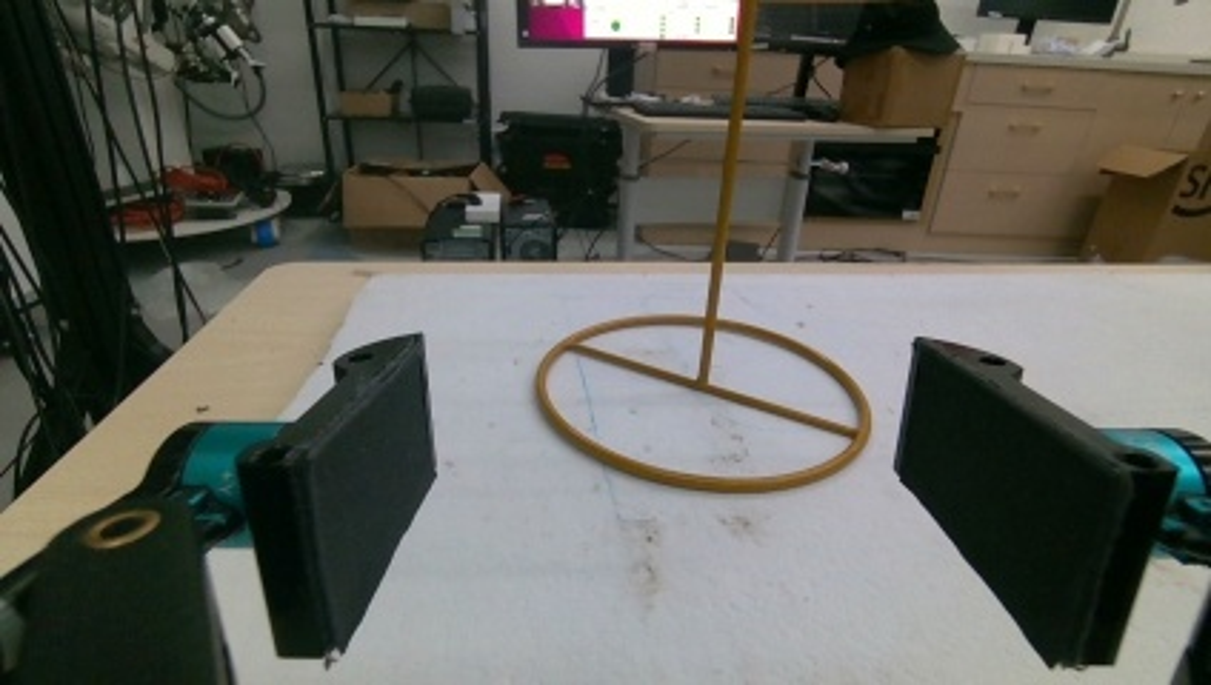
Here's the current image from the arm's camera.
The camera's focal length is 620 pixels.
At its longest, the cardboard box at pixel (x=901, y=81) measures roughly 0.3 meters.
The cardboard box at pixel (x=901, y=81) is at a depth of 1.5 meters.
